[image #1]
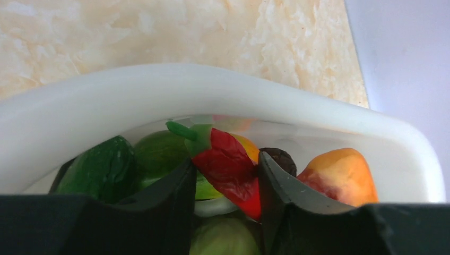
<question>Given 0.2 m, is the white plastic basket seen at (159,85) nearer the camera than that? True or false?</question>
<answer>True.</answer>
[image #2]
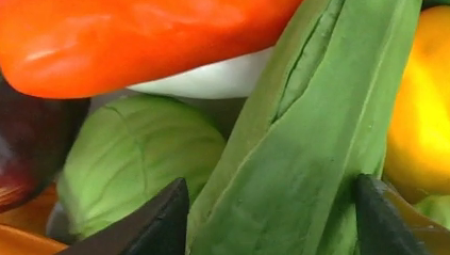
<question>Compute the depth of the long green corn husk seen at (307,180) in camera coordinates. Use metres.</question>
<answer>About 0.122 m.</answer>
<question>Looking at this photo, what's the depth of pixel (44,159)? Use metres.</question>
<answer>About 0.212 m.</answer>
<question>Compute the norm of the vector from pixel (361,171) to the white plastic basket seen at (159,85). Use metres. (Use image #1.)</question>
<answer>About 0.139 m.</answer>
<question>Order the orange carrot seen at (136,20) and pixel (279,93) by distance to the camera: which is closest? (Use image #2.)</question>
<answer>Pixel (279,93).</answer>
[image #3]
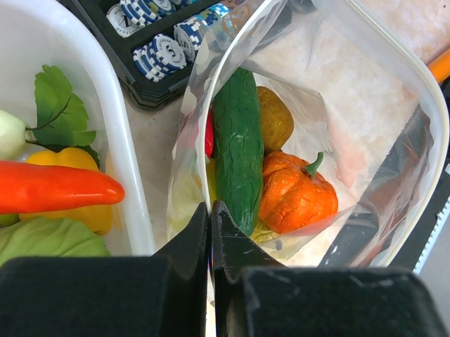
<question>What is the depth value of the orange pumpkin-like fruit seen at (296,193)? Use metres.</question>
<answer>About 0.242 m.</answer>
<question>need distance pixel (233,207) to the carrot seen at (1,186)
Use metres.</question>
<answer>About 0.145 m.</answer>
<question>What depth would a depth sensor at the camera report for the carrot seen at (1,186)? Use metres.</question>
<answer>About 0.160 m.</answer>
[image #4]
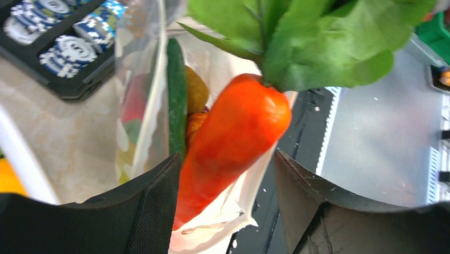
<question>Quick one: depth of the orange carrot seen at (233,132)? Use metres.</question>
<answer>About 0.121 m.</answer>
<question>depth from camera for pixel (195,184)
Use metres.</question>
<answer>About 0.160 m.</answer>
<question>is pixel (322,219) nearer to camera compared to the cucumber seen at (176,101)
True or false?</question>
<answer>True.</answer>
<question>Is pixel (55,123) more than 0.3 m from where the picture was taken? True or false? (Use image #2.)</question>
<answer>False.</answer>
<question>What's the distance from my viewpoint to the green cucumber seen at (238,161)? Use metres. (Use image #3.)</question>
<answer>About 0.232 m.</answer>
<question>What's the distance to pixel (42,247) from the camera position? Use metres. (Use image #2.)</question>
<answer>About 0.201 m.</answer>
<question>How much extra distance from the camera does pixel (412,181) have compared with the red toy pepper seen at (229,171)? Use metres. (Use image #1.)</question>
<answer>About 0.035 m.</answer>
